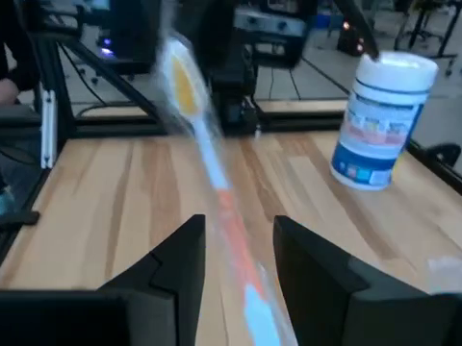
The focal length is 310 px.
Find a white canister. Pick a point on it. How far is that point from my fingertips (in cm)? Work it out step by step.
Where the fingertips would meet: at (239, 227), depth ≈ 10.9 cm
White canister: at (395, 80), depth ≈ 44.6 cm
Forward = object depth − fingertip depth = 44.6 − 10.9 = 33.7 cm
Right of the fingertips ≈ 25.6 cm
Down from the fingertips ≈ -15.4 cm
Straight-line distance = √(forward² + right² + down²) = √(33.7² + 25.6² + (-15.4)²) = 45.0 cm
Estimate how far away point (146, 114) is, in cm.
74.1
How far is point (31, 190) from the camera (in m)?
0.53
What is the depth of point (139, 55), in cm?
19.2
